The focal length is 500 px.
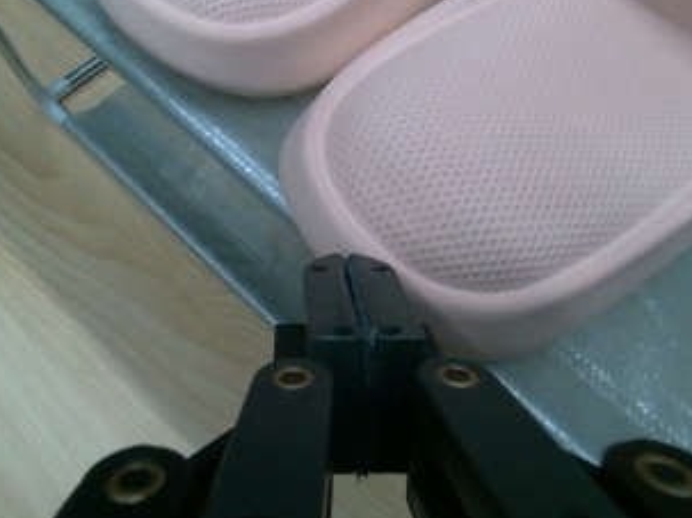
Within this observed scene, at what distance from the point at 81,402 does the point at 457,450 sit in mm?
295

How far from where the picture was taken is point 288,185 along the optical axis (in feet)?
0.45

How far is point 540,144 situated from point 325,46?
6.7 cm

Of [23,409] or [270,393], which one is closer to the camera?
[270,393]

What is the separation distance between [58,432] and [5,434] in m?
0.03

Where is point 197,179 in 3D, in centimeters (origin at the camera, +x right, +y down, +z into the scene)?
(-10.6, -5.7, 34.5)

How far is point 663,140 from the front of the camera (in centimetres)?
15.2

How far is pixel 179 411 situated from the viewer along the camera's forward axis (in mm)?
292

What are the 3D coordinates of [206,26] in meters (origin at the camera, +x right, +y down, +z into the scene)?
(-0.037, -0.062, 0.129)

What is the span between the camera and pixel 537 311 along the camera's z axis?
0.13 meters

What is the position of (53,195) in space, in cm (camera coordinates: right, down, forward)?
(-20.5, -4.5, 33.2)

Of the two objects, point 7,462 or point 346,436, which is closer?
point 346,436

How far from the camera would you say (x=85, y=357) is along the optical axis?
0.974ft

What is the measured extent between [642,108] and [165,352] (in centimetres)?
27.1

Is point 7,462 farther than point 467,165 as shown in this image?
Yes

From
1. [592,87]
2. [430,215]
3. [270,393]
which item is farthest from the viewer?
[592,87]

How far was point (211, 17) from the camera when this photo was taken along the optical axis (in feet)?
0.42

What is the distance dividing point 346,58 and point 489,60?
4.5 cm

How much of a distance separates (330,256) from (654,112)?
11.3 centimetres

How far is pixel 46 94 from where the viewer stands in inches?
13.70

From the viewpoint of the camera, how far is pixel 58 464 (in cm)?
27.5

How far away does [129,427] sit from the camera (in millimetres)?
286

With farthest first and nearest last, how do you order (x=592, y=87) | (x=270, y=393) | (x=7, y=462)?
(x=7, y=462), (x=592, y=87), (x=270, y=393)
